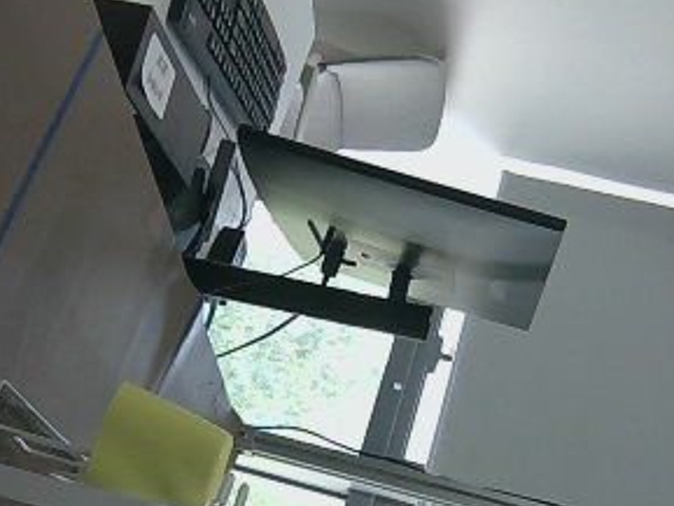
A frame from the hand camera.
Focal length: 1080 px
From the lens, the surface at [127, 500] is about 0.657 meters away.
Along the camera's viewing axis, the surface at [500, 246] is 1.076 meters out.
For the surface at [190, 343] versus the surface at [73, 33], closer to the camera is the surface at [73, 33].
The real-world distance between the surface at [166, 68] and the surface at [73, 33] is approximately 0.281 meters.
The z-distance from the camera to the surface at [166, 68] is 1.012 meters.
